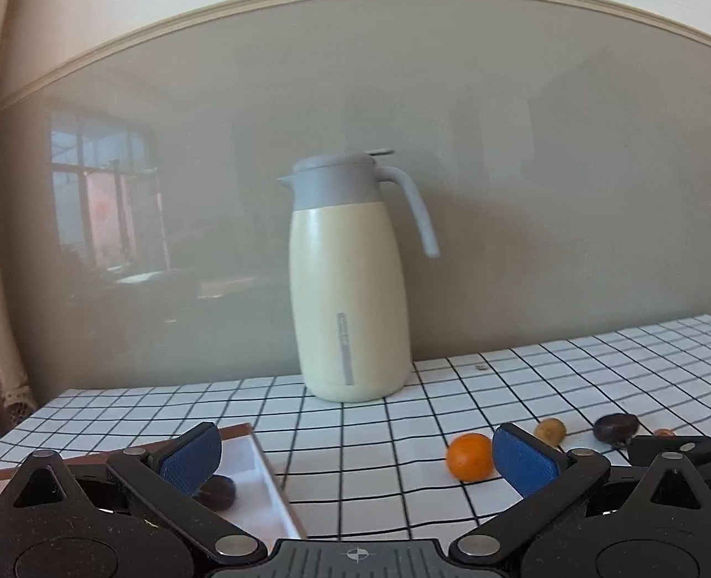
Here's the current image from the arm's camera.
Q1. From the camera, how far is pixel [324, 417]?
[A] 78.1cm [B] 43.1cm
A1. B

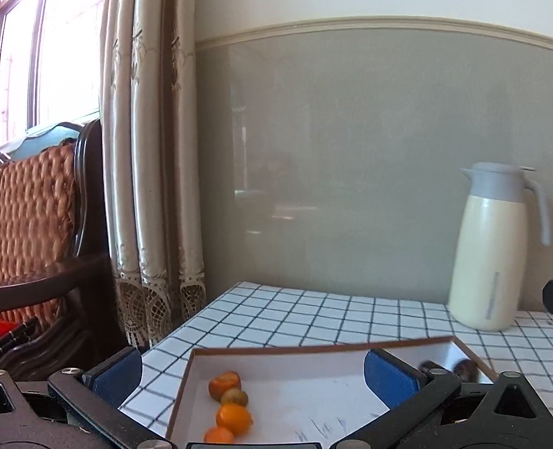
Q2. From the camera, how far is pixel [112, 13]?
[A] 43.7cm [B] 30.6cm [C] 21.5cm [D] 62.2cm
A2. D

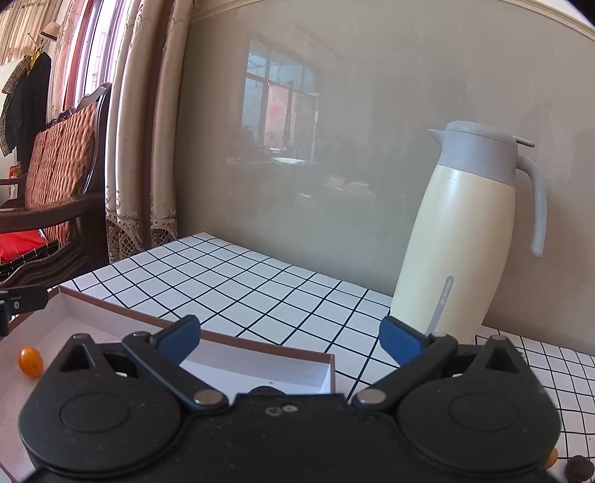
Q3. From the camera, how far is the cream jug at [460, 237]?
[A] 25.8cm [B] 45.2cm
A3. A

